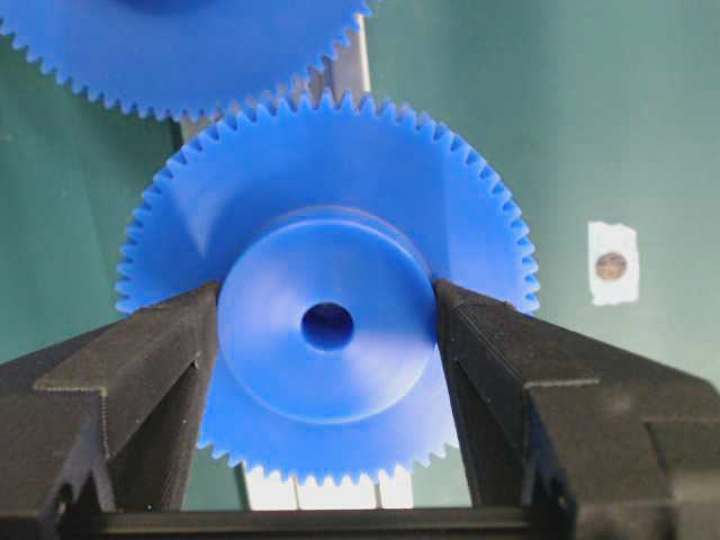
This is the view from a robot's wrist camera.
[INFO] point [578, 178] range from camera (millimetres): 257
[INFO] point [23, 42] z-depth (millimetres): 199
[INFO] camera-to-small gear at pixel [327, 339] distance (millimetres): 157
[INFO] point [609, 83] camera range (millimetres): 246
